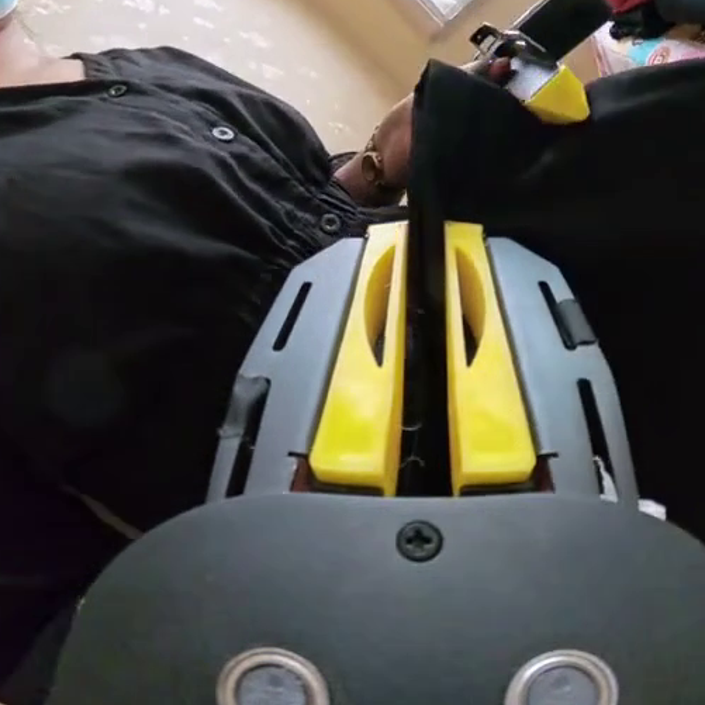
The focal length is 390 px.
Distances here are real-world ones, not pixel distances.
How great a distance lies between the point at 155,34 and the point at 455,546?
0.99 m

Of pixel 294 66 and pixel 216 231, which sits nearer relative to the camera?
pixel 216 231

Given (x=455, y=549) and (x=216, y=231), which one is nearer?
(x=455, y=549)

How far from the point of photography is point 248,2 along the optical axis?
87.2 cm

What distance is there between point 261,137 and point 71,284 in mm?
166

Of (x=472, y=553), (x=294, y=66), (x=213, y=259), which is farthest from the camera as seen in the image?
(x=294, y=66)

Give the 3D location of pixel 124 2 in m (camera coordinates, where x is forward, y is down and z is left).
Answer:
(0.570, -0.707, 0.561)

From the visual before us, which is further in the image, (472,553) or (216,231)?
(216,231)

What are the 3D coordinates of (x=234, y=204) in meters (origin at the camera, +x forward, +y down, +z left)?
(0.207, -0.079, 0.069)

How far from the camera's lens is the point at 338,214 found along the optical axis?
26.1 cm

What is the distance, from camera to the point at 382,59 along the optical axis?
124.5 cm

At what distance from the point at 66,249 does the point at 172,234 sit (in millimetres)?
54

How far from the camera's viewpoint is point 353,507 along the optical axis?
0.06m

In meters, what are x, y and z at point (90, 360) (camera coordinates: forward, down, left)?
(0.168, 0.011, 0.122)

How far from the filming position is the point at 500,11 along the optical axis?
3.209 ft

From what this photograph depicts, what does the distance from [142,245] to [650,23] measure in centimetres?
87.0

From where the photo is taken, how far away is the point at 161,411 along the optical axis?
190 mm

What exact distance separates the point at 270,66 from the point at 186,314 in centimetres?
97.6

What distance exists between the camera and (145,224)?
7.09 inches

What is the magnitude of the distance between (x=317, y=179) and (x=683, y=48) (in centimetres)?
66.2

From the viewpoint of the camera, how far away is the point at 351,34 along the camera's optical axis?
3.925ft

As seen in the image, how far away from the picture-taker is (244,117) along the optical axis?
246 millimetres

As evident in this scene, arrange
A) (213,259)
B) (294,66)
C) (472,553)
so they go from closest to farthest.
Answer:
(472,553), (213,259), (294,66)
